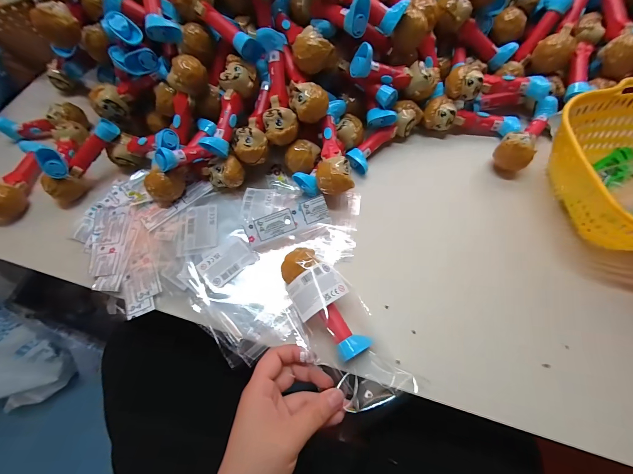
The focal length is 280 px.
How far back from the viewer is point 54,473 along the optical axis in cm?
111.2

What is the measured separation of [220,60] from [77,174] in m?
0.245

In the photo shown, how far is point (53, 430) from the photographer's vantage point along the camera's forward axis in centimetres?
110.8

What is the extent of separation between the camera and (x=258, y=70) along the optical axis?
1.194ft

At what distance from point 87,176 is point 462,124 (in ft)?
1.740

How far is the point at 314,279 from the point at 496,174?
29.6cm

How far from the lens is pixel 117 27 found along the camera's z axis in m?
0.341

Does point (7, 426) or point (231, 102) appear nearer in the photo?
point (231, 102)

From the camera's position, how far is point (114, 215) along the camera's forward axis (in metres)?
0.375

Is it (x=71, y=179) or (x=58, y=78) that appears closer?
(x=71, y=179)

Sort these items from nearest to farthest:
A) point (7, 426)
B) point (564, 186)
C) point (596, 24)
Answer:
point (564, 186) < point (596, 24) < point (7, 426)

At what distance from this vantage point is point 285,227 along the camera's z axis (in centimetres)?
32.6

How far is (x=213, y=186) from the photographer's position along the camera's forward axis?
0.379m

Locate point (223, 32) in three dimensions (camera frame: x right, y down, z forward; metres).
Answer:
(-0.111, -0.244, 0.339)

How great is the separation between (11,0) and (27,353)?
84.8 cm

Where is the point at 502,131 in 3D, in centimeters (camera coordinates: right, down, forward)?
(25.6, -14.5, 39.2)

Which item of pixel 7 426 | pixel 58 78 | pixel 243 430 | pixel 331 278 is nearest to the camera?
pixel 243 430

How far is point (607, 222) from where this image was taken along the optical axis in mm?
281

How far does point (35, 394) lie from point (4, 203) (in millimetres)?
866

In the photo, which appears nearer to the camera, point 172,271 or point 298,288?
point 298,288

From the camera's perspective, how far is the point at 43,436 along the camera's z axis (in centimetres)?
108.3

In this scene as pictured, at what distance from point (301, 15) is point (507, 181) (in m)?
0.346

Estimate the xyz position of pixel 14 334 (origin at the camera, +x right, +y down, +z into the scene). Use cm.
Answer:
(-83.7, 27.0, 78.8)
